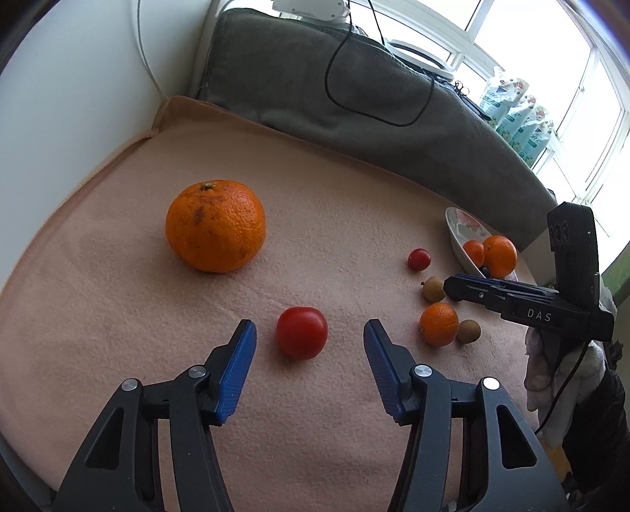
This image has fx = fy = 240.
### Camera-to-cherry tomato at 302,333 range in m?
about 0.133 metres

### Give the depth of pixel 367,304 relative to the camera. Measure in m.
about 0.192 metres

### Give the 3D distance separating pixel 367,304 and the cherry tomato at 302,333. Measure in m.
about 0.079 metres

### Pixel 258,303: less than 0.4 metres from camera?
yes

### What's the range from the camera to pixel 263,166 in m?
about 0.274 metres

### Work out whether pixel 315,432 or pixel 147,198 is the more distant one.
pixel 147,198

### What distance is pixel 446,160 from the camera at in m?
about 0.333 metres

